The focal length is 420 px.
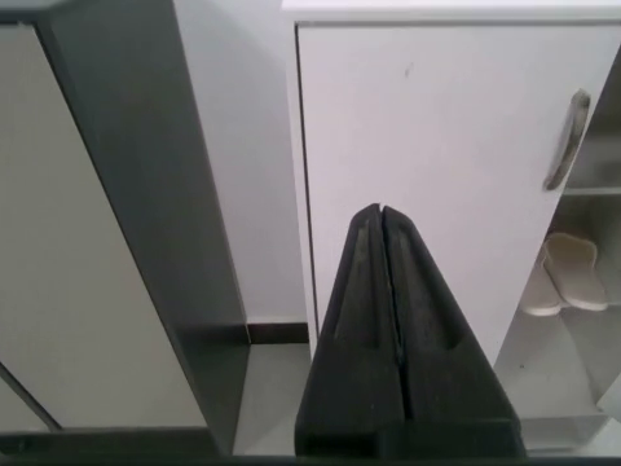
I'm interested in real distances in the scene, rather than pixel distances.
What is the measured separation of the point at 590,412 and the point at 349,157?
0.612 metres

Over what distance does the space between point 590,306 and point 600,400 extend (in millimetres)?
206

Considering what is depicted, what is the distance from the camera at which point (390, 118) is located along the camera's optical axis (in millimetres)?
315

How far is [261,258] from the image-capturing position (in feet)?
2.516

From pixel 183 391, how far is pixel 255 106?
1.293ft

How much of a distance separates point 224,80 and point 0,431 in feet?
2.044

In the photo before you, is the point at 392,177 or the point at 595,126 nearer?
the point at 392,177

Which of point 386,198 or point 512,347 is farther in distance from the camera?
point 512,347

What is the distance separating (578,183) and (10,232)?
22.47 inches

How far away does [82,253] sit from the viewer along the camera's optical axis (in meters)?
0.422

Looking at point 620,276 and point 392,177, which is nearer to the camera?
point 392,177

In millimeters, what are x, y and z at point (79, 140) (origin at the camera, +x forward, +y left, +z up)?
(343, 175, 71)

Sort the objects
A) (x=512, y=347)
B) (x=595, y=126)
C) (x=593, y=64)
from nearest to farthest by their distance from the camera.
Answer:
(x=593, y=64) → (x=595, y=126) → (x=512, y=347)

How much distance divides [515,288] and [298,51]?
31.9 cm

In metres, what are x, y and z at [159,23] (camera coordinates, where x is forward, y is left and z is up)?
(0.473, 0.160, 0.223)

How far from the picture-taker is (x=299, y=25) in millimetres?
278

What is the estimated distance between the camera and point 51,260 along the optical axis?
0.432 meters

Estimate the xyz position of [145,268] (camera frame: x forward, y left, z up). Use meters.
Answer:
(0.439, 0.162, -0.035)

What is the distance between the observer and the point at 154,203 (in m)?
0.459

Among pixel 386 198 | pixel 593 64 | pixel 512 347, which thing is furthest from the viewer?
pixel 512 347

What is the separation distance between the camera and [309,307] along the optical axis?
45.2 centimetres

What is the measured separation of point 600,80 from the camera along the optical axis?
0.955 ft

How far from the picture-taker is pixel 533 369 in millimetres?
690
